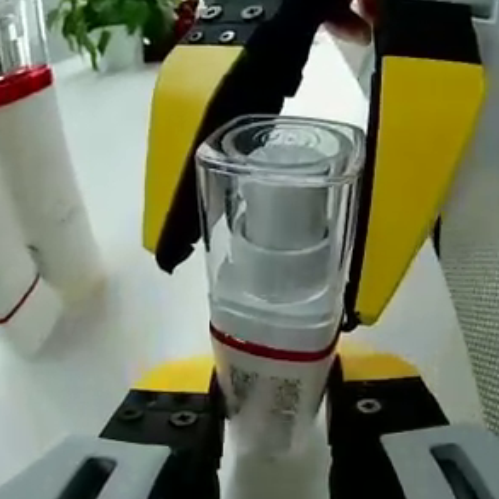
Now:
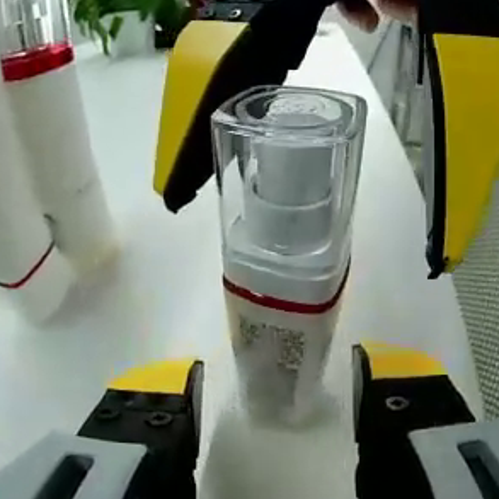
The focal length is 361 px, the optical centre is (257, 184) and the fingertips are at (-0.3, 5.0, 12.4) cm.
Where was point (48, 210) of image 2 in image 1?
[32, 240]
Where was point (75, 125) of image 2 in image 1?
[56, 152]
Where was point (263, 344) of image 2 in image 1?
[255, 391]
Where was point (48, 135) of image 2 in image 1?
[29, 163]
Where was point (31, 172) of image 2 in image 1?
[13, 202]
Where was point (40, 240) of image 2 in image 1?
[24, 272]
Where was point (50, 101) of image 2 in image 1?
[29, 127]
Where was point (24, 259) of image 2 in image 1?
[9, 292]
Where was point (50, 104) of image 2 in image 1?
[29, 131]
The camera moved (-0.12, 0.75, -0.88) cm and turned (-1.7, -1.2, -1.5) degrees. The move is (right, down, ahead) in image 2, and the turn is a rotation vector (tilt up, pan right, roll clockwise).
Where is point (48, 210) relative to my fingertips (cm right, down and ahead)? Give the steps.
Match in image 1: (32, 240)
Lens distortion: too large to triangulate
Depth by eye ≈ 17.1 cm
Right of the camera ≈ -11.3 cm
Down from the camera ≈ 1.4 cm
From the fingertips = (right, down, depth) - fingertips = (-11.3, 1.4, 17.1) - (-0.3, 5.0, 12.4) = (-11.0, -3.6, 4.7) cm
Would closing now pinch that exact spot? no
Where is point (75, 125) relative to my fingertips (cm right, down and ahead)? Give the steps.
Match in image 1: (56, 152)
Lens distortion: too large to triangulate
Depth by eye ≈ 17.0 cm
Right of the camera ≈ -9.5 cm
Down from the camera ≈ -3.1 cm
From the fingertips = (right, down, depth) - fingertips = (-9.5, -3.1, 17.0) - (-0.3, 5.0, 12.4) = (-9.2, -8.1, 4.6) cm
Would closing now pinch that exact spot? no
